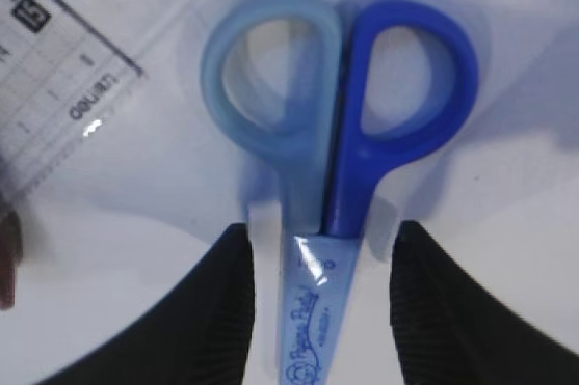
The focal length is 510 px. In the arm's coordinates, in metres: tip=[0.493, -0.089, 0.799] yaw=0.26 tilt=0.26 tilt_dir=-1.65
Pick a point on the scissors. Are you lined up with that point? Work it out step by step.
Scissors: pixel (329, 191)
Going straight down, the gripper lands at: (318, 238)
Offset right in the image ≈ 0.002 m
Offset up in the image ≈ 0.015 m
Image right, in the arm's axes = (cos(yaw), sin(yaw)) = (cos(0.26), sin(0.26)) = (0.966, 0.257)
Image up, in the arm's axes = (-sin(yaw), cos(yaw)) = (-0.257, 0.966)
Move = offset right × image right + offset up × image up = 0.002 × (0.966, 0.257) + 0.015 × (-0.257, 0.966) = (-0.002, 0.015) m
Goal = tip + move = (0.493, -0.089) + (-0.002, 0.015) = (0.491, -0.074) m
Distance to move = √((-0.002)² + 0.015²) = 0.015 m
Lined up (within 0.02 m)? 0.015 < 0.02, so yes
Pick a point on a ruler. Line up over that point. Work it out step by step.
Ruler: pixel (51, 67)
Going straight down, the gripper lands at: (318, 238)
Offset right in the image ≈ -0.045 m
Offset up in the image ≈ 0.048 m
Image right, in the arm's axes = (cos(yaw), sin(yaw)) = (cos(0.26), sin(0.26)) = (0.966, 0.257)
Image up, in the arm's axes = (-sin(yaw), cos(yaw)) = (-0.257, 0.966)
Move = offset right × image right + offset up × image up = -0.045 × (0.966, 0.257) + 0.048 × (-0.257, 0.966) = (-0.056, 0.035) m
Goal = tip + move = (0.493, -0.089) + (-0.056, 0.035) = (0.437, -0.054) m
Distance to move = √((-0.056)² + 0.035²) = 0.066 m
Lined up before the move (within 0.02 m)? 0.066 ≥ 0.02, so no
